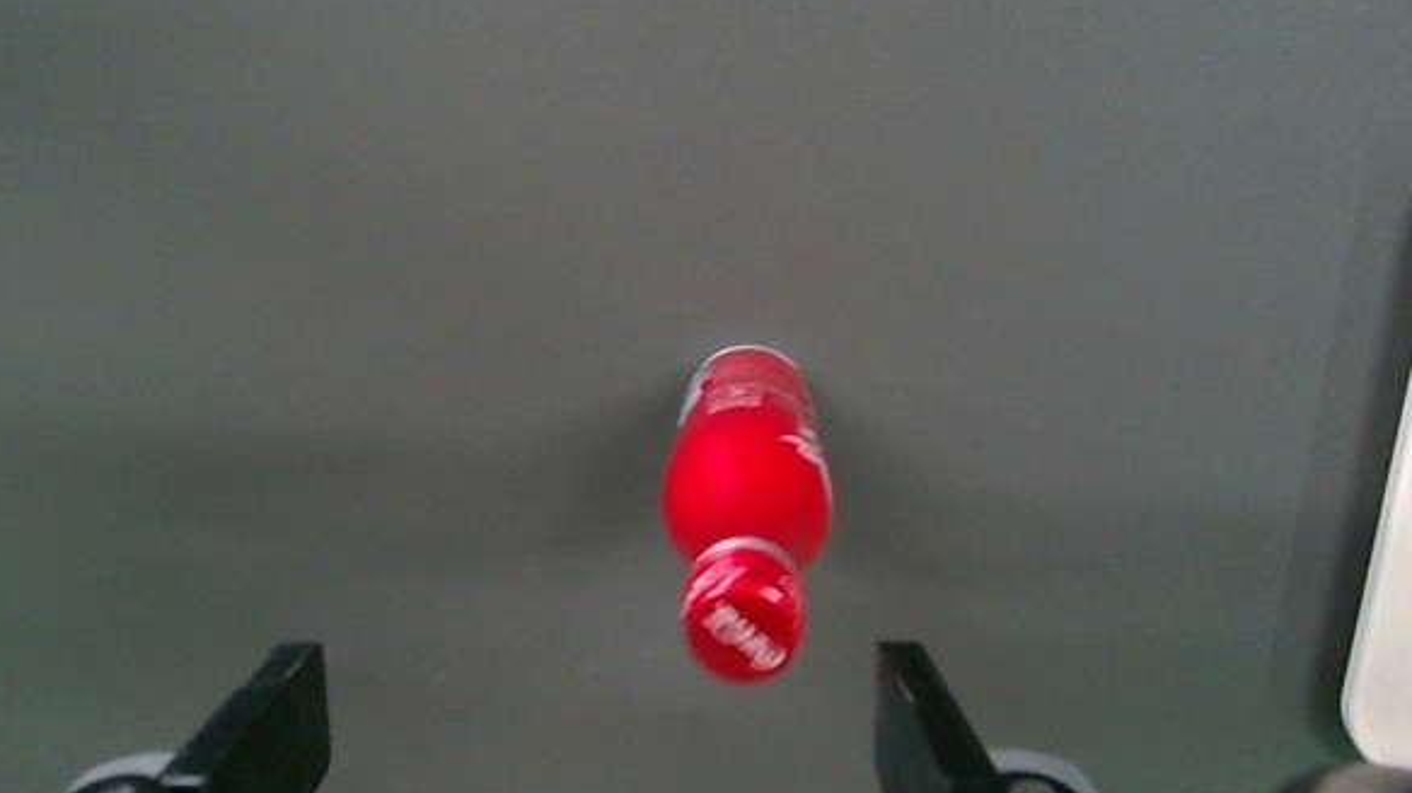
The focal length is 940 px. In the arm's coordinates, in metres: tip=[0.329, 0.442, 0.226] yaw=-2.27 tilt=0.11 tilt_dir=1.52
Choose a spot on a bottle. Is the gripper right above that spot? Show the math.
Bottle: pixel (748, 482)
Going straight down, the gripper lands at: (678, 356)
Error right in the image ≈ 0.027 m
Error up in the image ≈ -0.007 m
Image right, in the arm's axes = (cos(yaw), sin(yaw)) = (cos(-2.27), sin(-2.27)) = (-0.644, -0.765)
Image up, in the arm's axes = (-sin(yaw), cos(yaw)) = (0.765, -0.644)
Move = error right × image right + error up × image up = 0.027 × (-0.644, -0.765) + (-0.007) × (0.765, -0.644) = (-0.023, -0.016) m
Goal = tip + move = (0.329, 0.442) + (-0.023, -0.016) = (0.306, 0.426) m
Length of the move = √((-0.023)² + (-0.016)²) = 0.028 m
Lined up (within 0.02 m)? 0.028 ≥ 0.02, so no
